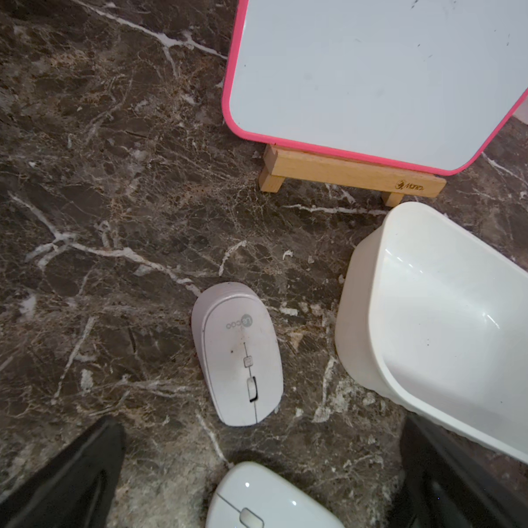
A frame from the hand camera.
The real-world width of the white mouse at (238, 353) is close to 5.8cm.
